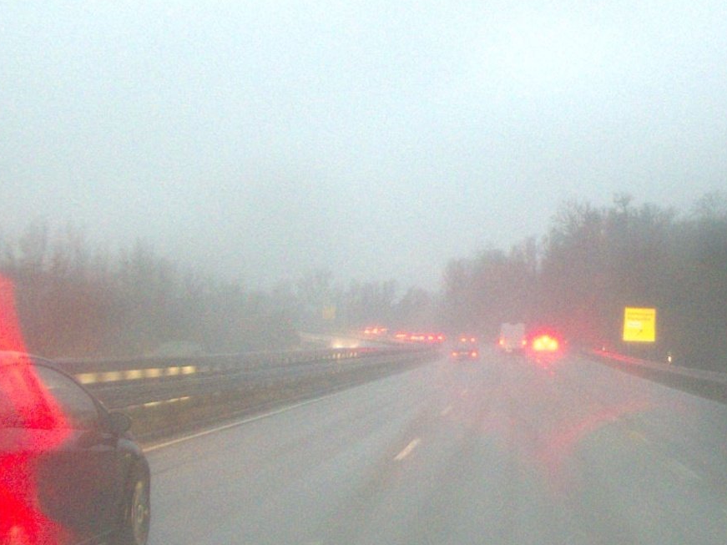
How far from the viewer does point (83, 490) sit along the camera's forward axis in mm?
8662

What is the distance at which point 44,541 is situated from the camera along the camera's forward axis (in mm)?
8339

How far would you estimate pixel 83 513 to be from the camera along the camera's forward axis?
8.59m

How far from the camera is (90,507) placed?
330 inches

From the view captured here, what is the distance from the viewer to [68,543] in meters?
8.33
